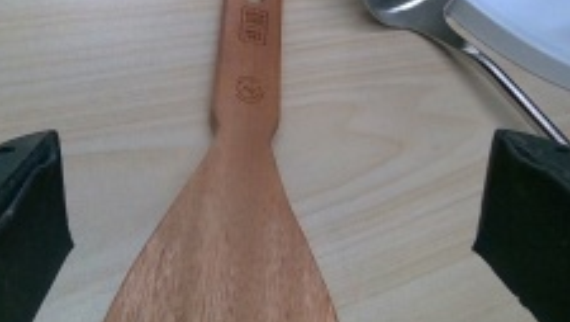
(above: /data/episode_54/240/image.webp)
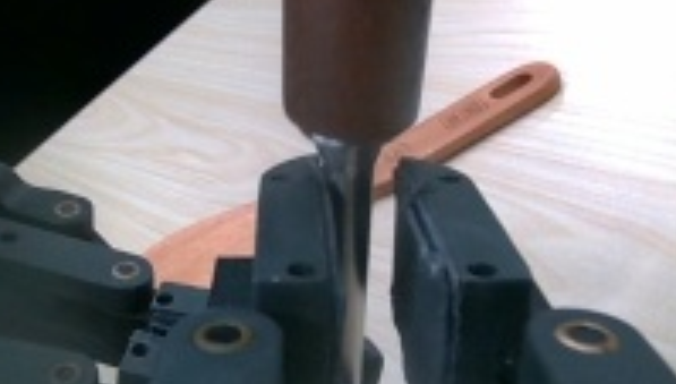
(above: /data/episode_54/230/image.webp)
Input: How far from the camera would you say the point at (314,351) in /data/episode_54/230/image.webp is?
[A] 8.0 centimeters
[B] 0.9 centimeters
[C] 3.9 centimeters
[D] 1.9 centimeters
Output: [A]
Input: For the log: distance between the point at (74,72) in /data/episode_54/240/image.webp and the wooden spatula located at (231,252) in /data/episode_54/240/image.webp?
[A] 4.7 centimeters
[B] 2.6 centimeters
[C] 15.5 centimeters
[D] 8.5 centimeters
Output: [D]
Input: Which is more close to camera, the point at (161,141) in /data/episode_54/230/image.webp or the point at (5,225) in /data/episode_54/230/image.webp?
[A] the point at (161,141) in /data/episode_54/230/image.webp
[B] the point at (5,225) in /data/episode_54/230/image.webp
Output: [B]
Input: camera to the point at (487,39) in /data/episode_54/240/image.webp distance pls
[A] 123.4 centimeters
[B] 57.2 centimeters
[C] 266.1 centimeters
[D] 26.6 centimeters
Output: [D]
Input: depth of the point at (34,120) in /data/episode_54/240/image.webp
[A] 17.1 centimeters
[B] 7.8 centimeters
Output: [A]
